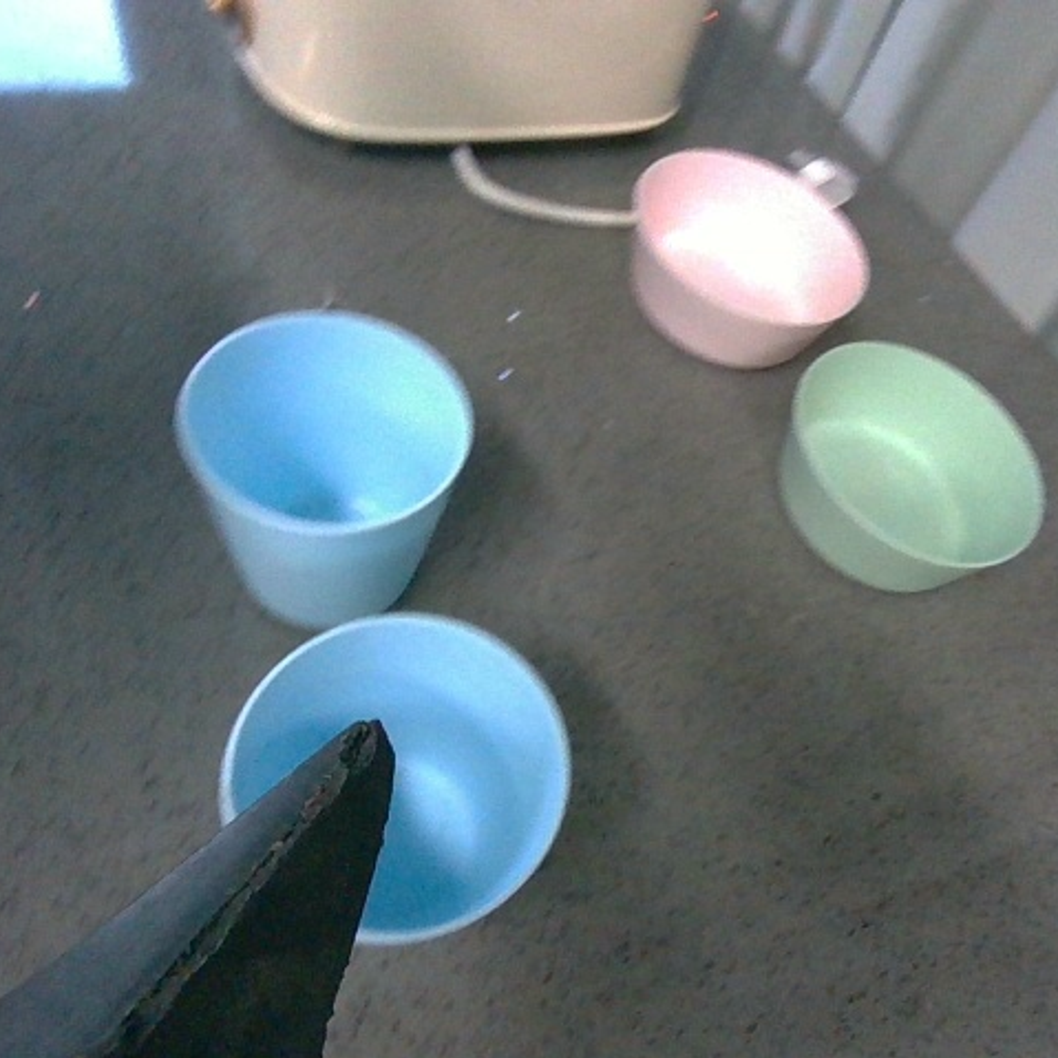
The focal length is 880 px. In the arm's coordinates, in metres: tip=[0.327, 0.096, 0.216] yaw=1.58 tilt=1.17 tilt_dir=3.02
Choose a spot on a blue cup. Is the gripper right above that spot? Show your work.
Blue cup: at (323, 425)
Going straight down, the gripper lands at: (461, 996)
Error right in the picture ≈ -0.075 m
Error up in the picture ≈ 0.158 m
Picture right, in the arm's axes = (cos(yaw), sin(yaw)) = (cos(1.58), sin(1.58)) = (-0.009, 1.000)
Picture up, in the arm's axes = (-sin(yaw), cos(yaw)) = (-1.000, -0.009)
Move = error right * picture right + error up * picture up = -0.075 * (-0.009, 1.000) + 0.158 * (-1.000, -0.009) = (-0.157, -0.076) m
Target = tip + move = (0.327, 0.096) + (-0.157, -0.076) = (0.170, 0.020) m
Distance to move = sqrt((-0.157)^2 + (-0.076)^2) = 0.174 m
Lined up (within 0.02 m)? 0.174 >= 0.02, so no
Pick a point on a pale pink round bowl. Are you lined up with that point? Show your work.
Pale pink round bowl: at (745, 266)
Going straight down, the gripper lands at: (461, 996)
Error right in the picture ≈ 0.098 m
Error up in the picture ≈ 0.353 m
Picture right, in the arm's axes = (cos(yaw), sin(yaw)) = (cos(1.58), sin(1.58)) = (-0.009, 1.000)
Picture up, in the arm's axes = (-sin(yaw), cos(yaw)) = (-1.000, -0.009)
Move = error right * picture right + error up * picture up = 0.098 * (-0.009, 1.000) + 0.353 * (-1.000, -0.009) = (-0.354, 0.095) m
Target = tip + move = (0.327, 0.096) + (-0.354, 0.095) = (-0.027, 0.191) m
Distance to move = sqrt((-0.354)^2 + 0.095^2) = 0.367 m
Lined up (within 0.02 m)? 0.367 >= 0.02, so no
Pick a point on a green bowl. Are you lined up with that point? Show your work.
Green bowl: at (911, 475)
Going straight down, the gripper lands at: (461, 996)
Error right in the picture ≈ 0.184 m
Error up in the picture ≈ 0.237 m
Picture right, in the arm's axes = (cos(yaw), sin(yaw)) = (cos(1.58), sin(1.58)) = (-0.009, 1.000)
Picture up, in the arm's axes = (-sin(yaw), cos(yaw)) = (-1.000, -0.009)
Move = error right * picture right + error up * picture up = 0.184 * (-0.009, 1.000) + 0.237 * (-1.000, -0.009) = (-0.239, 0.182) m
Target = tip + move = (0.327, 0.096) + (-0.239, 0.182) = (0.088, 0.278) m
Distance to move = sqrt((-0.239)^2 + 0.182^2) = 0.300 m
Lined up (within 0.02 m)? 0.300 >= 0.02, so no
